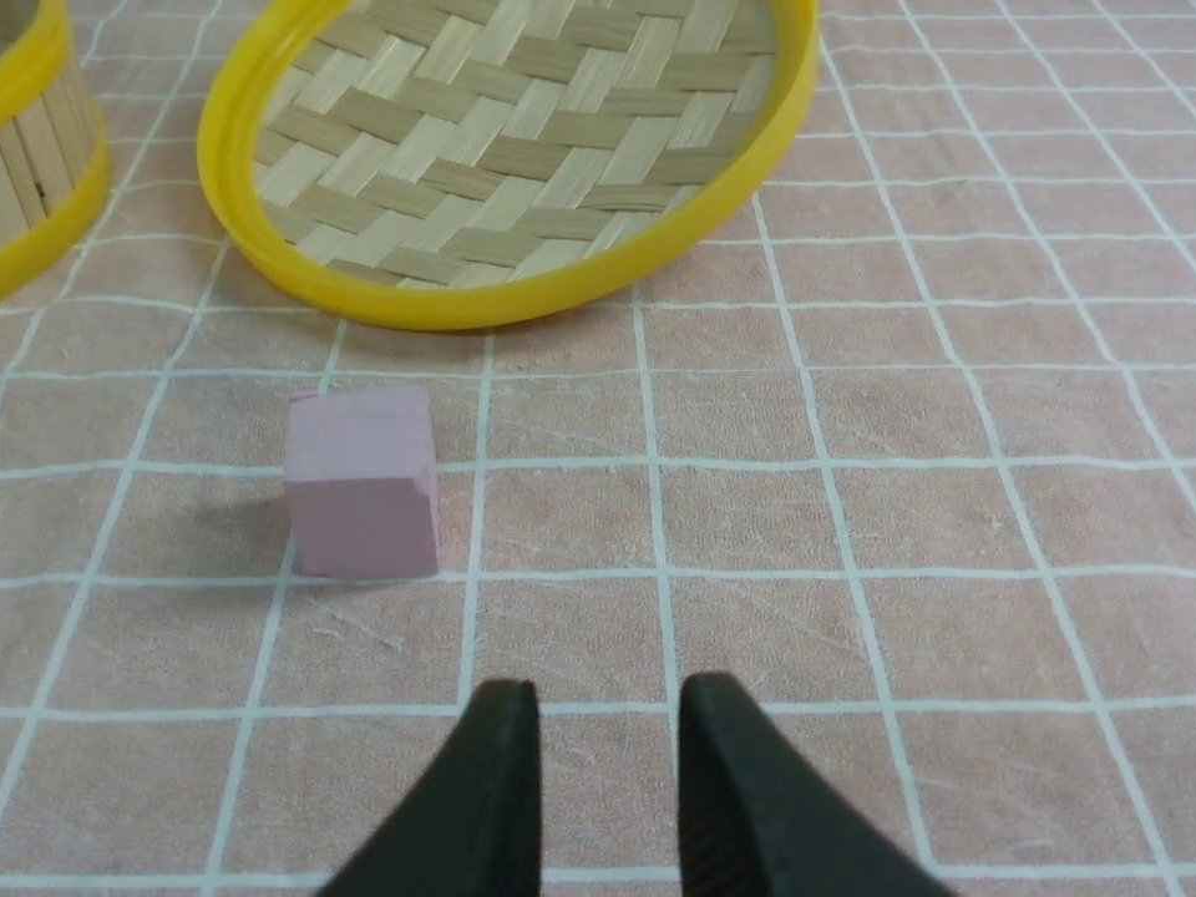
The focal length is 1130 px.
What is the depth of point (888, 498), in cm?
30.4
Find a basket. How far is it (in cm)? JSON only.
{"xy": [477, 153], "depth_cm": 41.7}
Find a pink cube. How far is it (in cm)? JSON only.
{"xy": [361, 444], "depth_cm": 26.9}
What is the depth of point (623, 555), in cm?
28.9
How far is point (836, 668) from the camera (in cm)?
26.2
